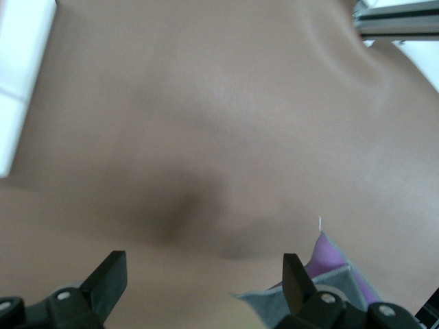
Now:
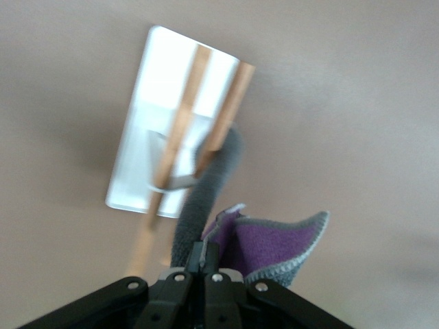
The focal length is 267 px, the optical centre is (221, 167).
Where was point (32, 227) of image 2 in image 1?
out of view
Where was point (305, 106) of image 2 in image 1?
[143, 62]
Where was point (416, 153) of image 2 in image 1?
[275, 129]
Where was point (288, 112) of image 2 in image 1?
[124, 66]
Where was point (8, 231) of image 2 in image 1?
out of view
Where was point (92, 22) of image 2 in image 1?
out of view
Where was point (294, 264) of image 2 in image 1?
moved
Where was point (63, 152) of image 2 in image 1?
out of view
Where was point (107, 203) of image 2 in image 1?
out of view
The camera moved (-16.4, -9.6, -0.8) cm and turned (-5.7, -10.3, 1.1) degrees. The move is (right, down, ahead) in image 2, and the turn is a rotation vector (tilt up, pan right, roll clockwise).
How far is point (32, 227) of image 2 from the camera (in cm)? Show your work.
Match in image 1: out of view, so can't triangulate
Estimated depth ≈ 36.1 cm
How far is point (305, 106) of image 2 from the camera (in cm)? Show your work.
Match in image 1: (143, 62)
Lens distortion: small
Corrected for the turn = (143, 62) rotated by (5.7, 10.3, -1.1) degrees = (189, 36)
Disparity in x = 189 − 305 = -116 px
Pixels from centre = 189 − 221 = -32 px
Depth = (focal length × move right − pixels from centre × move ahead) ÷ disparity = (267 × (-16.4) − (-32) × (-0.8)) ÷ (-116) = (-4378.8 − 25.6) ÷ (-116) = -4404.4 ÷ (-116) = 38.0 cm
